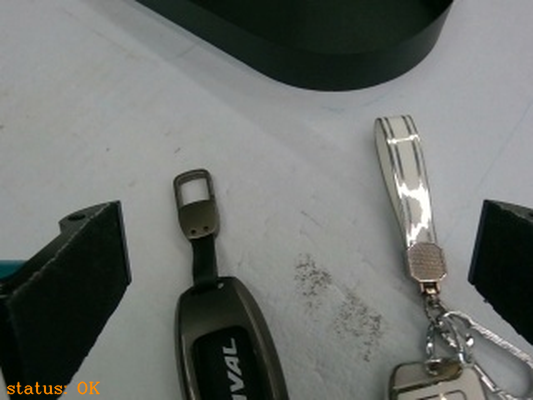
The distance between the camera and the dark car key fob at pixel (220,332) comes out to 151 millimeters.
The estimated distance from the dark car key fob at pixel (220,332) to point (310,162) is 104 millimeters.
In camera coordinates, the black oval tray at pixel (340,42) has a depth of 246 millimeters.
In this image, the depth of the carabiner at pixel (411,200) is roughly 176 millimeters.
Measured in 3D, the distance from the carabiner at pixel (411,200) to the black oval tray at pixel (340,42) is 130 millimeters.
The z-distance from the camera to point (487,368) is 155 millimeters.
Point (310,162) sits 206 millimeters from the camera.
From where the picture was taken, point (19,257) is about 190 millimeters away.
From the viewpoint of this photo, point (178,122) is 224 millimeters away.
